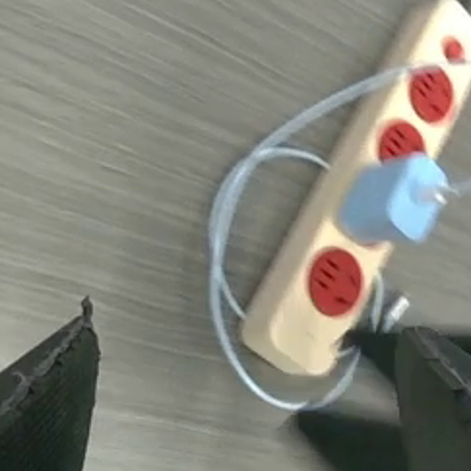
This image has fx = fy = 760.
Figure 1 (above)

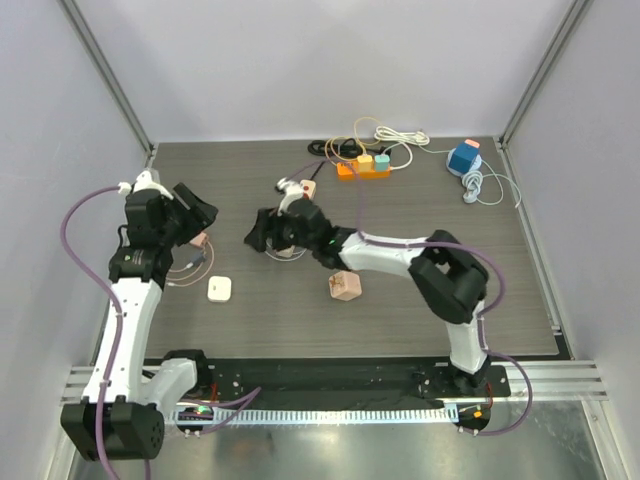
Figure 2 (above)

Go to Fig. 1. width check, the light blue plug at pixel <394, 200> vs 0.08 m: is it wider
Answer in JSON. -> {"value": false}
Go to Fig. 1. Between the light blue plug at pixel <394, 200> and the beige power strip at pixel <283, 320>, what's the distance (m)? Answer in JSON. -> {"value_m": 0.082}
